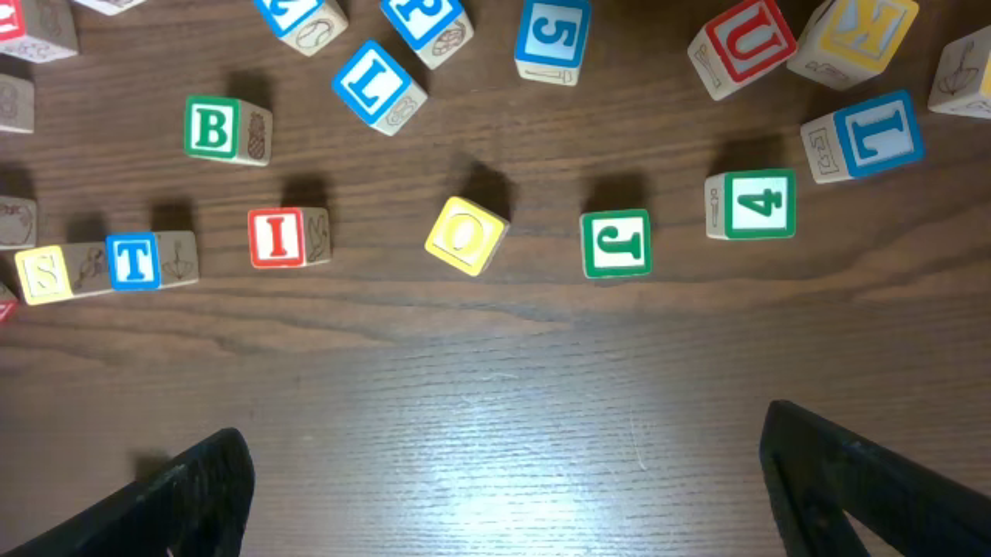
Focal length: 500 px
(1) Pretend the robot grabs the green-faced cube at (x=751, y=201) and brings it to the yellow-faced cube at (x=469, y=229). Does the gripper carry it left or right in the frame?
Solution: Left
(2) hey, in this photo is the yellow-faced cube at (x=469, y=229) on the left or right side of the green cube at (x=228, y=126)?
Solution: Right
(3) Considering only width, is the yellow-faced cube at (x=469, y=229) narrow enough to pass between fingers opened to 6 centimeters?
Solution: Yes
